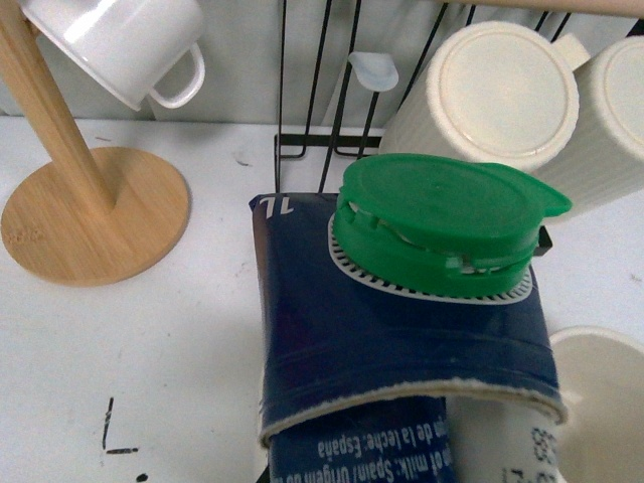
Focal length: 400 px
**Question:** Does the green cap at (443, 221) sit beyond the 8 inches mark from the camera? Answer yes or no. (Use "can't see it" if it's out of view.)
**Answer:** No

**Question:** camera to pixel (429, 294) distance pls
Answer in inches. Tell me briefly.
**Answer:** I'd say 3.1 inches.

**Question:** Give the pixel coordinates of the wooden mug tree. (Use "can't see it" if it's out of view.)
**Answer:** (96, 217)

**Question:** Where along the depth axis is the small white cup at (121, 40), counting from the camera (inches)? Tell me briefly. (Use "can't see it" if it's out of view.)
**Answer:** About 7.7 inches.

